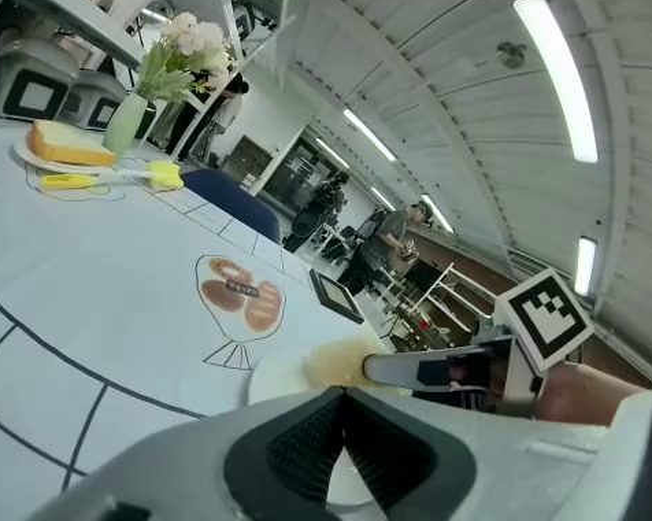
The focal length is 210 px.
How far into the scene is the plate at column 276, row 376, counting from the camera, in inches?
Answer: ~6 in
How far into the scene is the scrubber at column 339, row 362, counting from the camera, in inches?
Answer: ~7 in
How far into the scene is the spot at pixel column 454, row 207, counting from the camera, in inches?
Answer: ~151 in
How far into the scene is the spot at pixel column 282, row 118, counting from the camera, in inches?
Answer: ~162 in
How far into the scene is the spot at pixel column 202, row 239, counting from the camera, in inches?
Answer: ~12 in
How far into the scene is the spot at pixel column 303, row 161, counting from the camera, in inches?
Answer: ~175 in
